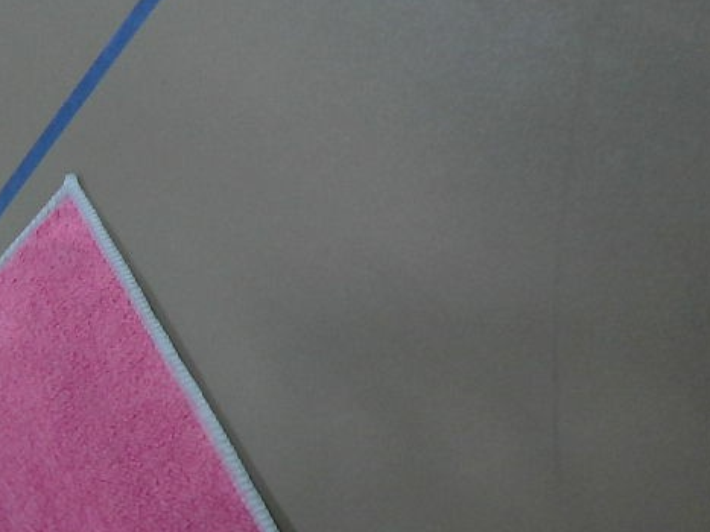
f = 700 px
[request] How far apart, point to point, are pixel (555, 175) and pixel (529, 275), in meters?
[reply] 0.031 meters
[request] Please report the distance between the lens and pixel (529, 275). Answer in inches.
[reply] 8.3 inches
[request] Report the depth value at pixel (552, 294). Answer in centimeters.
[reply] 20.7 centimeters
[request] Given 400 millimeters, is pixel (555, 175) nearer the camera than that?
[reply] yes
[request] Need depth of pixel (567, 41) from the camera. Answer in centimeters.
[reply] 21.5 centimeters
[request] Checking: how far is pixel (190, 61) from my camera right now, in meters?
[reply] 0.284 meters
